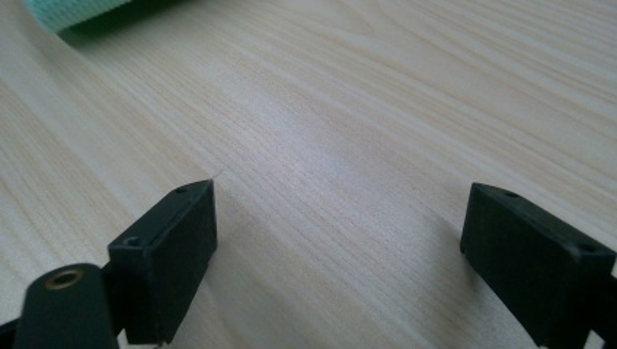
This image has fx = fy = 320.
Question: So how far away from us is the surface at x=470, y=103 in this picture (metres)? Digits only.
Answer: 0.131

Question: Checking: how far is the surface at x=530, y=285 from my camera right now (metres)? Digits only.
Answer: 0.068

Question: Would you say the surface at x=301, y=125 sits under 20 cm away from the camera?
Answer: Yes

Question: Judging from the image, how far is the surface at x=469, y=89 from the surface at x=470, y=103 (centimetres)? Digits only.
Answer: 0.8

